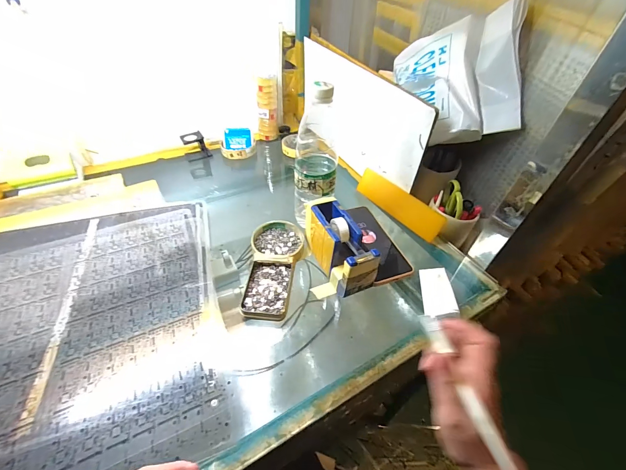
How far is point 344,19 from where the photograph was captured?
0.770 m

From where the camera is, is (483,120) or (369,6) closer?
(483,120)

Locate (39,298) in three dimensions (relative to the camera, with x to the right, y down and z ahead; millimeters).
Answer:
(-359, 84, 372)

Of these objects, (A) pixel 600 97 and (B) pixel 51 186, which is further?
(B) pixel 51 186

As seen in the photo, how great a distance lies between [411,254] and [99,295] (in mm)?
539

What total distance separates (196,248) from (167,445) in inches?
9.88

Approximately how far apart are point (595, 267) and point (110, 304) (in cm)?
126.7

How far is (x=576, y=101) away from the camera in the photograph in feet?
0.979

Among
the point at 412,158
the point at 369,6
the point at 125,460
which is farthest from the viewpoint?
the point at 369,6

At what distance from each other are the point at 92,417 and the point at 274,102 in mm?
654

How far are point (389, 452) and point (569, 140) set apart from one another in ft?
3.304

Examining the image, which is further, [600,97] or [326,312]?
[326,312]

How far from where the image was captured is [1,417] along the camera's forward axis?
0.908 feet

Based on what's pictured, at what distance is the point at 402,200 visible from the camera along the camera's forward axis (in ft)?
1.715

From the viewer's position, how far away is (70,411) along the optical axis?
281mm

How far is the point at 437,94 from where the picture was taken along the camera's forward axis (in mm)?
457

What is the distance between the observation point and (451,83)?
44.5 centimetres

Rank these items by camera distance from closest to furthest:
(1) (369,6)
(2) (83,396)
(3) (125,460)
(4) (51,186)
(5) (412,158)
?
(3) (125,460) < (2) (83,396) < (5) (412,158) < (4) (51,186) < (1) (369,6)

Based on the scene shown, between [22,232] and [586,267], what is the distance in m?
1.362

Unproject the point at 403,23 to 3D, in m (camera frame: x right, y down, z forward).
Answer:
(0.192, -0.450, 0.604)

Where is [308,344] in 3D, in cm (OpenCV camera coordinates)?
(-0.8, 20.3, 52.4)

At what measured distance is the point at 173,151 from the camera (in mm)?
670

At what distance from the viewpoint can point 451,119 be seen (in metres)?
0.440
